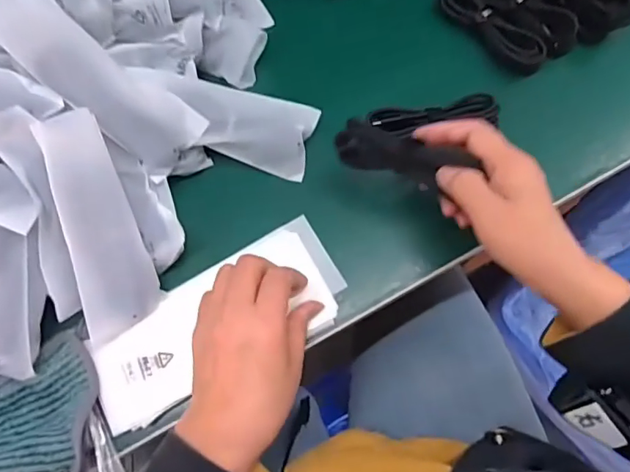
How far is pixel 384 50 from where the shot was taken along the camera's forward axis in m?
0.527

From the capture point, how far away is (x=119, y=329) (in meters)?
0.360

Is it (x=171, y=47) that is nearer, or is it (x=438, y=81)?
(x=171, y=47)

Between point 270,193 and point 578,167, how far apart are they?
0.371 meters

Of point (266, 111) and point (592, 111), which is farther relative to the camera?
point (592, 111)

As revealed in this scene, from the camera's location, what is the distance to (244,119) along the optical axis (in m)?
0.400

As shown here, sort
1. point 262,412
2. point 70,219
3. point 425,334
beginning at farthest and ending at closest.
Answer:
point 425,334 → point 70,219 → point 262,412

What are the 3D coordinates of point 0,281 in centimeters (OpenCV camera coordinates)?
(-22.1, 3.2, 35.2)

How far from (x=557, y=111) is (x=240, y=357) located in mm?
474

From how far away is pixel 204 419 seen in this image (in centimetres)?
30.9

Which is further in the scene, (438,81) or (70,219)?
(438,81)

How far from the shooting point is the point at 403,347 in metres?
0.519

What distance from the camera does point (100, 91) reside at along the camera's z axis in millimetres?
363

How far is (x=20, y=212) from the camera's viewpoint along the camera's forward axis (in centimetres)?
34.8

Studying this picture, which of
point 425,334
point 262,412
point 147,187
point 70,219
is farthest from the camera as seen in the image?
point 425,334

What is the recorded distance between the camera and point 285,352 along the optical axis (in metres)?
0.316

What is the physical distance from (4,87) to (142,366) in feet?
0.709

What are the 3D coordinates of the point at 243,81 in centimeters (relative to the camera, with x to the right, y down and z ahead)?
(-6.3, -13.5, 43.5)

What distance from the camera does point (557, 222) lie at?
0.316m

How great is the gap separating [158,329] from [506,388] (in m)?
0.320

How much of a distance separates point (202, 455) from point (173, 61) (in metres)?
0.302

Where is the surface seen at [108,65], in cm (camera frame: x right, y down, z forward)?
(-15.0, -12.4, 36.1)

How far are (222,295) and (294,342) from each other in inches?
2.34
